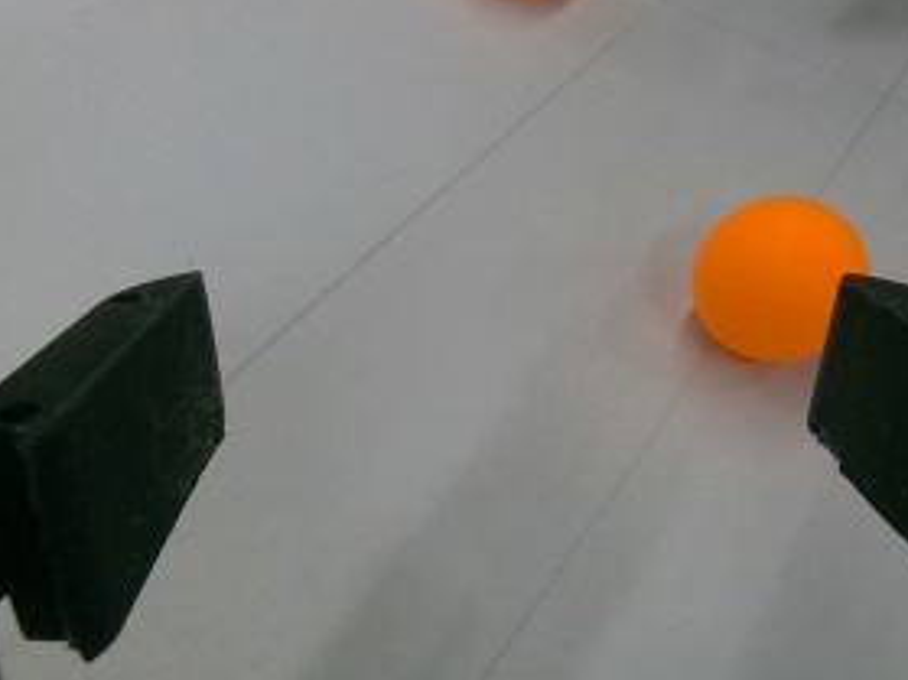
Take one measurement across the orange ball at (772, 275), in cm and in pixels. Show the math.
Actual span ≈ 3.8 cm
Opposite edges: (730, 346), (818, 202)
Apparent span = sqrt((818 - 730)^2 + (346 - 202)^2) = 169 px
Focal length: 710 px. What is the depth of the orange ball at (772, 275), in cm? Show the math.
Depth = focal length * actual span / apparent span = 710 * 3.8 / 169 = 16.0 cm
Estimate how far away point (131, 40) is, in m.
0.251
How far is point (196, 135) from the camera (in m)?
0.225
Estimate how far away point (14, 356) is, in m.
0.177
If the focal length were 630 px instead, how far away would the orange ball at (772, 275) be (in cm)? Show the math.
Depth = focal length * actual span / apparent span = 630 * 3.8 / 169 = 14.2 cm
